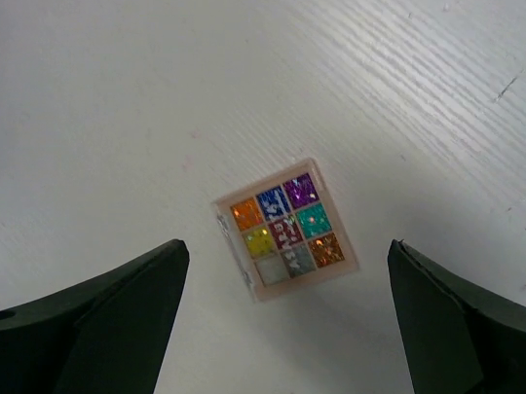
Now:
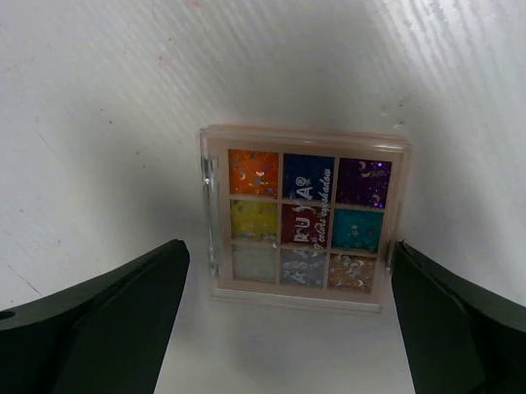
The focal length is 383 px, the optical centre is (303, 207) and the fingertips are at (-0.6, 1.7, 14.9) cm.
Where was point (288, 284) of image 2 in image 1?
[296, 276]
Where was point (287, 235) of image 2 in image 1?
[279, 243]
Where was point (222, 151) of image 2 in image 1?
[227, 209]
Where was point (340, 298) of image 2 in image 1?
[330, 271]
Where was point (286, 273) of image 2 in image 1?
[291, 269]
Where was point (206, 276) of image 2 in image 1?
[247, 291]
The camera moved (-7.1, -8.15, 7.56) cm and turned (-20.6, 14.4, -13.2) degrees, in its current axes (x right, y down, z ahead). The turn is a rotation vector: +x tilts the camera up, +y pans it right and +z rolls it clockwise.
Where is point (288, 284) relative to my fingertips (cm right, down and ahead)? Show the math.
Same point in image 1: (296, 276)
Lens distortion: small
Without the rotation = (296, 276) rotated by (20.6, -14.4, 13.2) degrees = (197, 122)
Disparity in y = 122 - 284 = -162 px
Pixels from centre = 122 - 207 = -85 px
Depth = (focal length * move down - pixels from centre * move ahead) / disparity = (383 * (-8.15) - (-85) * 7.56) / (-162) = (-3121.45 - (-642.6)) / (-162) = -2478.85 / (-162) = 15.3 cm
Right of the camera = (x - centre x) * depth / focal length = (288 - 303) * 15.3 / 383 = -0.6 cm
Down from the camera = (y - centre y) * depth / focal length = (284 - 207) * 15.3 / 383 = 3.1 cm
Offset = (right, down, depth) - fingertips = (-0.6, 3.1, 15.3) - (-0.6, 1.7, 14.9) = (0.0, 1.4, 0.4) cm
Between the fingers? maybe
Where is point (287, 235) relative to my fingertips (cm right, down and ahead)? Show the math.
Same point in image 1: (279, 243)
Lens distortion: small
Without the rotation = (279, 243) rotated by (20.6, -14.4, 13.2) degrees = (184, 82)
Disparity in y = 82 - 235 = -153 px
Pixels from centre = 82 - 207 = -125 px
Depth = (focal length * move down - pixels from centre * move ahead) / disparity = (383 * (-8.15) - (-125) * 7.56) / (-153) = (-3121.45 - (-945)) / (-153) = -2176.45 / (-153) = 14.2 cm
Right of the camera = (x - centre x) * depth / focal length = (287 - 303) * 14.2 / 383 = -0.6 cm
Down from the camera = (y - centre y) * depth / focal length = (235 - 207) * 14.2 / 383 = 1.0 cm
Offset = (right, down, depth) - fingertips = (-0.6, 1.0, 14.2) - (-0.6, 1.7, 14.9) = (0.0, -0.7, -0.7) cm
Between the fingers? yes
